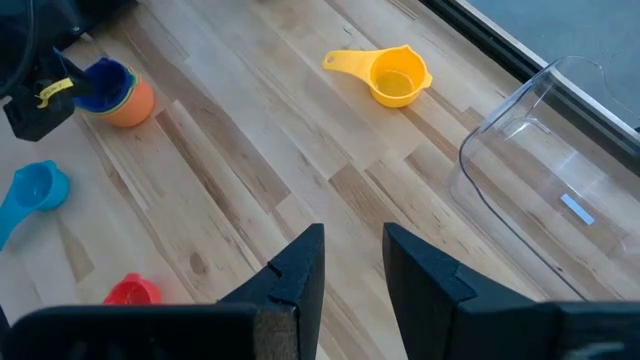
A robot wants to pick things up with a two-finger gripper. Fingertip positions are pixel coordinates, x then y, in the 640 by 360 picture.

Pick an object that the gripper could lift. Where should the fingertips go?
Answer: [[393, 85], [442, 76]]

